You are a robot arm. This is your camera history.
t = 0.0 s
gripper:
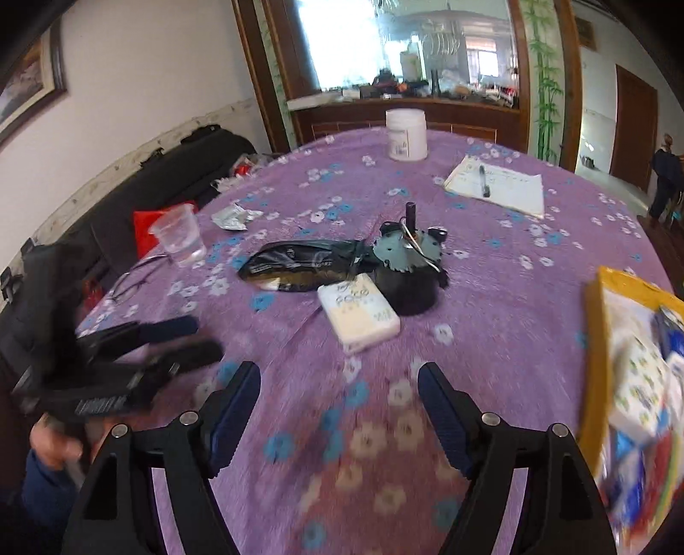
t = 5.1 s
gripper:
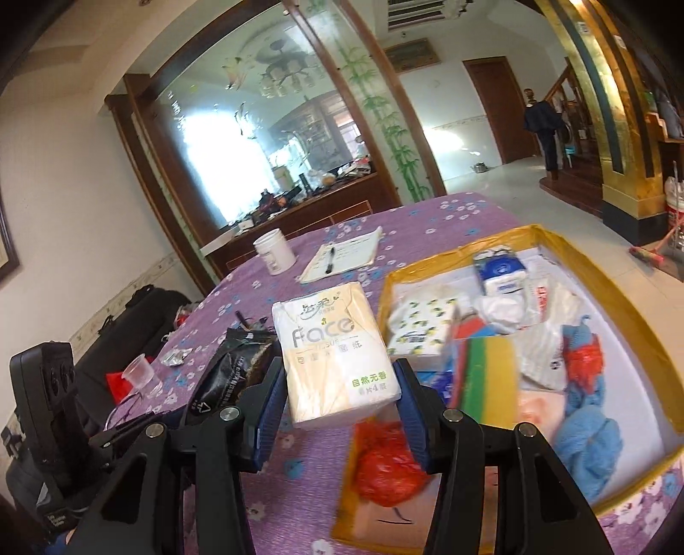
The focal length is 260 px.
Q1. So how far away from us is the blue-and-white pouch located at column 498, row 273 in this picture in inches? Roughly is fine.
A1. 10 in

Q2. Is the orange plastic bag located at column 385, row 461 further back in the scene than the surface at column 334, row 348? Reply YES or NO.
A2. YES

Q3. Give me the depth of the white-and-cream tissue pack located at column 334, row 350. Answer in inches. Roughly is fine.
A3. 4 in

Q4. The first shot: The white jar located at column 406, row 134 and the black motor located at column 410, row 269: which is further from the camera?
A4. The white jar

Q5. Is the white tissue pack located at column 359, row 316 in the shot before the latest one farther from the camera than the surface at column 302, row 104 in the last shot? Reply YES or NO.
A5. NO

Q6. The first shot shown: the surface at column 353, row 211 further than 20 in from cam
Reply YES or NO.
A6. NO

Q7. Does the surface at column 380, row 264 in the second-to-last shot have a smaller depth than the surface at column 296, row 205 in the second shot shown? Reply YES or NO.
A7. YES

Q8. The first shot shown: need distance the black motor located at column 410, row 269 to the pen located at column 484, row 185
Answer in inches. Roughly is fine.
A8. 12 in

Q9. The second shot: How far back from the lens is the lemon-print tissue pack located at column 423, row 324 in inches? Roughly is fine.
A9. 9 in

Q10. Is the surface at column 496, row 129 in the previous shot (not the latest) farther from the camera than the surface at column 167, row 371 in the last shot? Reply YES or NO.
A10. YES

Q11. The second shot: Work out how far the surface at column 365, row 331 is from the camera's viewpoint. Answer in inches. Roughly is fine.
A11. 4 in

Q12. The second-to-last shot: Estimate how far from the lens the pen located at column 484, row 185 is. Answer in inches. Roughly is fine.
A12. 14 in

